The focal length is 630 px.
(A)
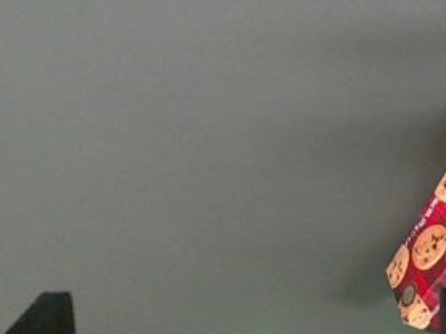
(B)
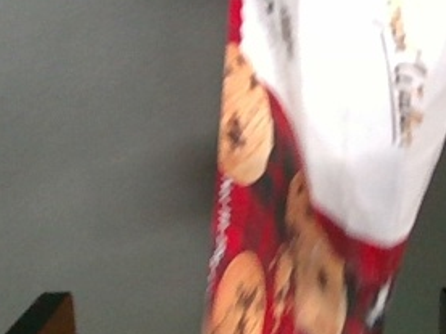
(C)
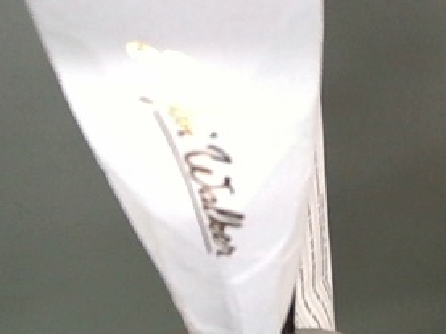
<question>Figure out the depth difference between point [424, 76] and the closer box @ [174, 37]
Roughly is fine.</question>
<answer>13 inches</answer>
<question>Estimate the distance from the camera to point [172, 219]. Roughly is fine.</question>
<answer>4 inches</answer>
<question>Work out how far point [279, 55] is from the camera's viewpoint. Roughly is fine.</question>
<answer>4 inches</answer>
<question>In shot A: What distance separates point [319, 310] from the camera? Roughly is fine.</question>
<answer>27 inches</answer>
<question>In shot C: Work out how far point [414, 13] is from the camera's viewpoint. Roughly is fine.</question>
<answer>16 inches</answer>
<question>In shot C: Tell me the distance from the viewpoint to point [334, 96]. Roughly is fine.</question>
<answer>17 inches</answer>
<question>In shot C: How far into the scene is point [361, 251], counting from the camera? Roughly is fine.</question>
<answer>20 inches</answer>
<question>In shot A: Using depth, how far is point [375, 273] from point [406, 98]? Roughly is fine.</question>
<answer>8 inches</answer>
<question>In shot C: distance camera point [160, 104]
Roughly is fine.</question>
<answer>4 inches</answer>
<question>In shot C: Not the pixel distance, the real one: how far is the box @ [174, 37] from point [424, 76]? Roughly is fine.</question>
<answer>15 inches</answer>
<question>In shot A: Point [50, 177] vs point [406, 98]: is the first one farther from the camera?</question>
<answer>yes</answer>
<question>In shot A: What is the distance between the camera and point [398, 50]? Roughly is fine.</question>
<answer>22 inches</answer>
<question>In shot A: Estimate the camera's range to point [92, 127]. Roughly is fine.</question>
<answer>25 inches</answer>
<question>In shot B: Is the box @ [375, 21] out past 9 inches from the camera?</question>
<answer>no</answer>
